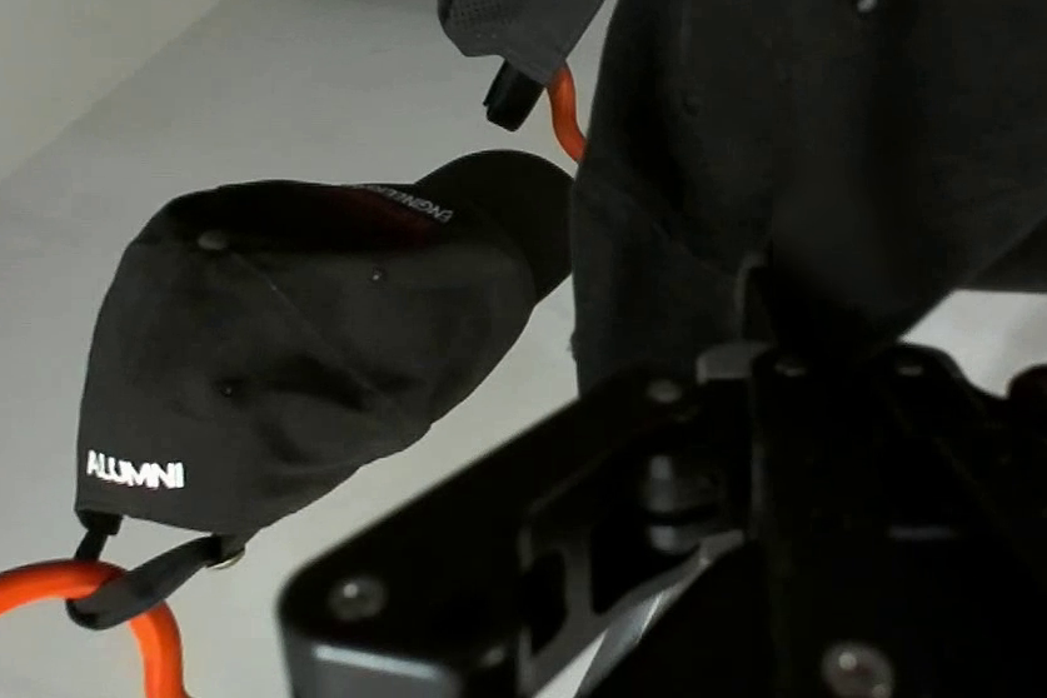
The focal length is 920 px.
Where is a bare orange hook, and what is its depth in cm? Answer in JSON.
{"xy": [50, 581], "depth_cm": 35.9}
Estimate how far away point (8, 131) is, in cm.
135.1
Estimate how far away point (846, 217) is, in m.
0.137
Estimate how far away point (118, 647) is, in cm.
81.7
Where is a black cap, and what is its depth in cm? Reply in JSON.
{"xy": [317, 312], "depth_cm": 36.3}
